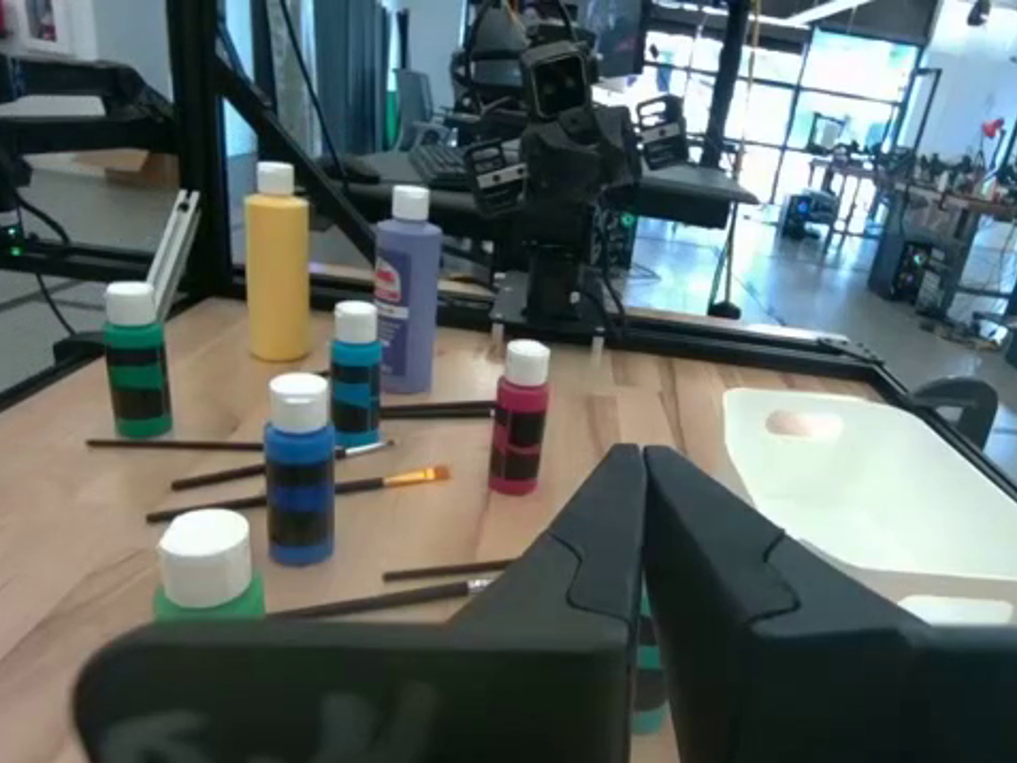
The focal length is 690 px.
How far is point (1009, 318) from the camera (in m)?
4.077
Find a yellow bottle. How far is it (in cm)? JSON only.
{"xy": [276, 212], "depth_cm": 54.5}
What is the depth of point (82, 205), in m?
3.371
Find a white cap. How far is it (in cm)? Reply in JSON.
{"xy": [203, 542], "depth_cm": 23.0}
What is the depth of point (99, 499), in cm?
39.2
